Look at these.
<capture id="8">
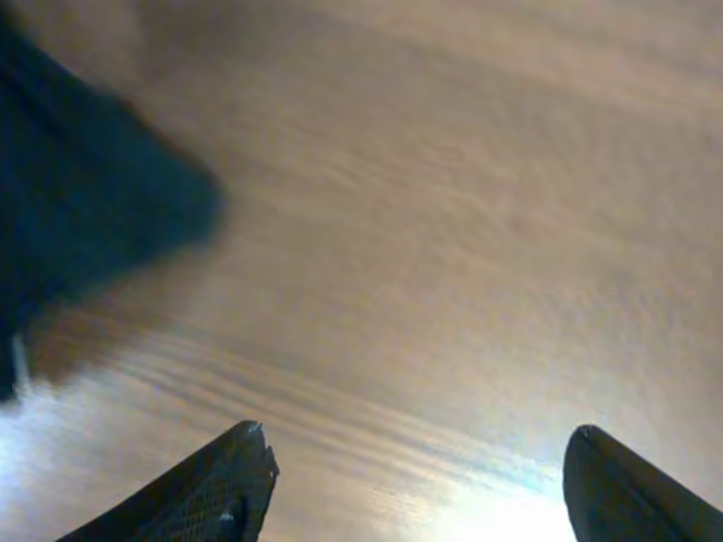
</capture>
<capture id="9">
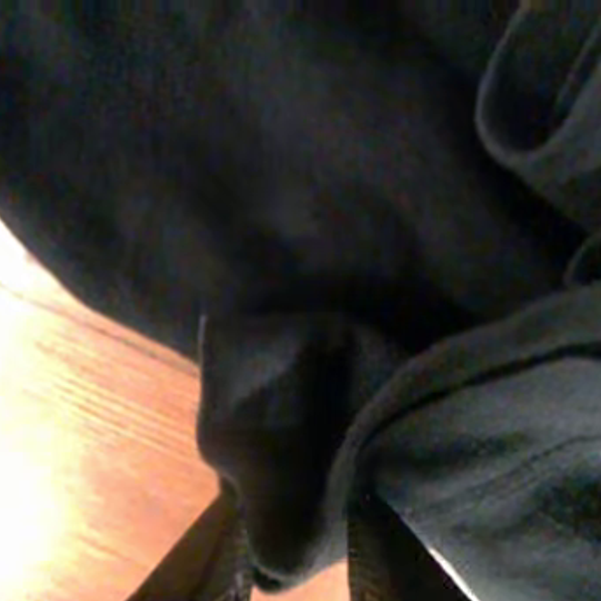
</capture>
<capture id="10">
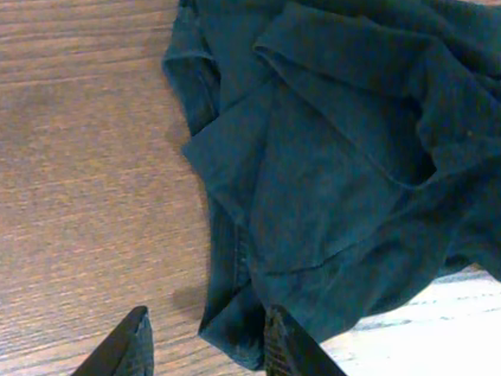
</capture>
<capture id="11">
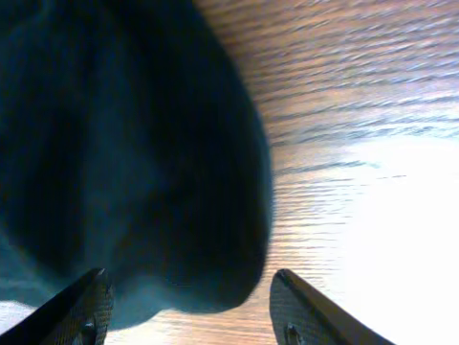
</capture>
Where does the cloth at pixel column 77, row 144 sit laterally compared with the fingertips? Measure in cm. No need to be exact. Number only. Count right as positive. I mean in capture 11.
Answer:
-4
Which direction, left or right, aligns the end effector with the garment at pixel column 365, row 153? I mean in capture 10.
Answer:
right
